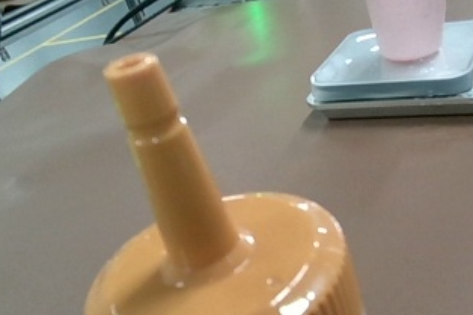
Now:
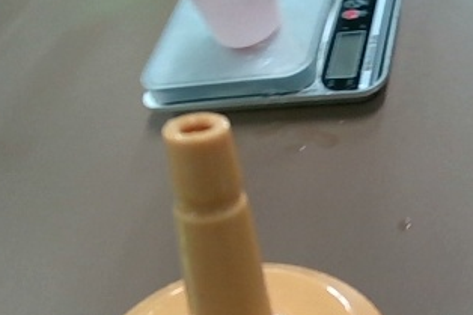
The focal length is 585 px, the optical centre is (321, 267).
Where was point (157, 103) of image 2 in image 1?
[317, 101]
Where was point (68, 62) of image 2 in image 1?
[230, 88]
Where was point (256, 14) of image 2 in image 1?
[425, 30]
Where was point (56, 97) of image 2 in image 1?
[217, 107]
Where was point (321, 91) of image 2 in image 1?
out of view
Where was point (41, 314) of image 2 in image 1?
hidden
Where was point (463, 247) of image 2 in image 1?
out of view
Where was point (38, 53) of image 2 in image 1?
[203, 82]
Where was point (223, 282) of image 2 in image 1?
moved
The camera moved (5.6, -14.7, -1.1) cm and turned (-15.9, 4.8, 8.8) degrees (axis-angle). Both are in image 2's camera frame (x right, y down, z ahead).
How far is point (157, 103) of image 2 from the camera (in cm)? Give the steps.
Same point in image 1: (317, 101)
Lens distortion: small
Without the rotation = (317, 101) rotated by (15.9, -4.8, -8.8) degrees = (221, -89)
Disparity in y = -89 - 103 = -192 px
Pixels from centre = -89 - 267 = -356 px
Depth = (focal length × move down - pixels from centre × move ahead) / disparity = (585 × (-14.7) - (-356) × (-1.1)) / (-192) = (-8599.5 - 391.6) / (-192) = -8991.1 / (-192) = 46.8 cm
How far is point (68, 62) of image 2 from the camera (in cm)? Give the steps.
Same point in image 1: (230, 88)
Lens distortion: small
Without the rotation = (230, 88) rotated by (15.9, -4.8, -8.8) degrees = (118, -93)
Disparity in y = -93 - 62 = -155 px
Pixels from centre = -93 - 267 = -360 px
Depth = (focal length × move down - pixels from centre × move ahead) / disparity = (585 × (-14.7) - (-360) × (-1.1)) / (-155) = (-8599.5 - 396) / (-155) = -8995.5 / (-155) = 58.0 cm
